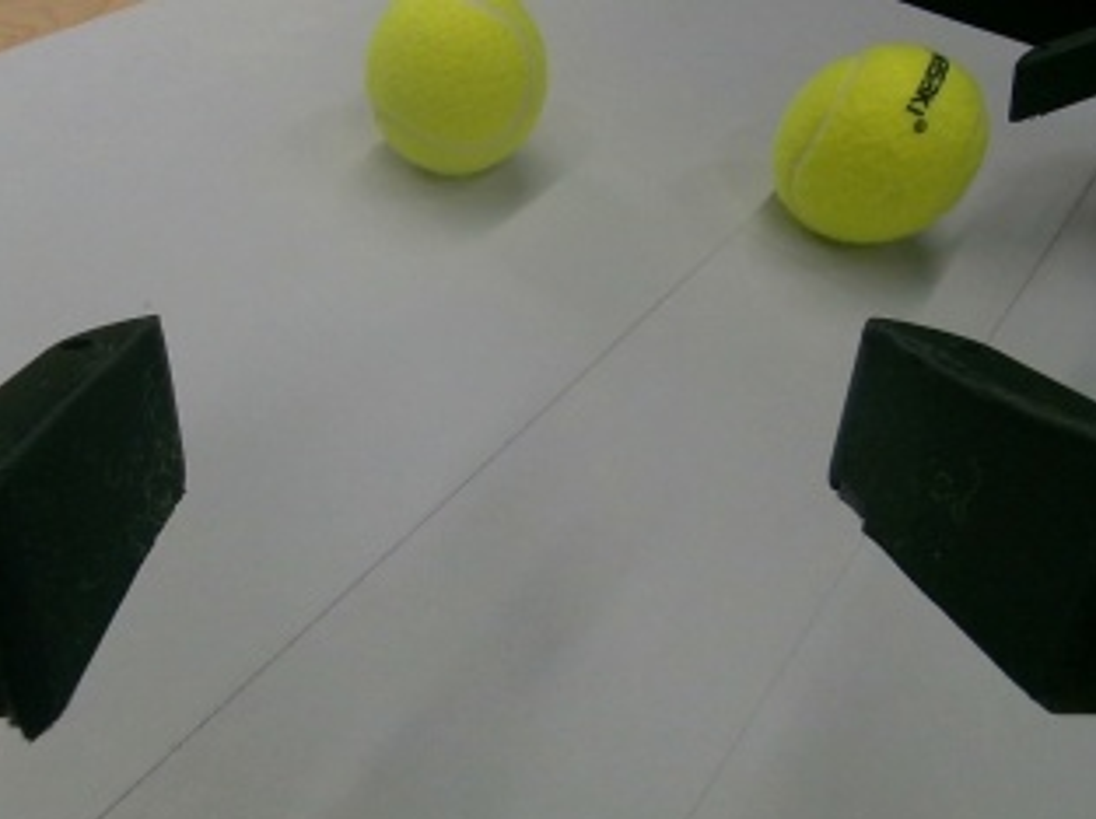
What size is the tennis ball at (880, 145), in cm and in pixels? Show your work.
Physical size ≈ 6.2 cm
Endpoints: (880, 47), (880, 239)
Apparent size = 239 - 47 = 192 px
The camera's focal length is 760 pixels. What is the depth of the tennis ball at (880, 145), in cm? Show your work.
Depth = focal length × physical size / apparent size = 760 × 6.2 / 192 = 24.5 cm
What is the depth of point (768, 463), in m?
0.223
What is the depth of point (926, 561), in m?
0.083
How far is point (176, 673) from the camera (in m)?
0.175
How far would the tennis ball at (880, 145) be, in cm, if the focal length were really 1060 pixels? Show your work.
Depth = focal length × physical size / apparent size = 1060 × 6.2 / 192 = 34.2 cm
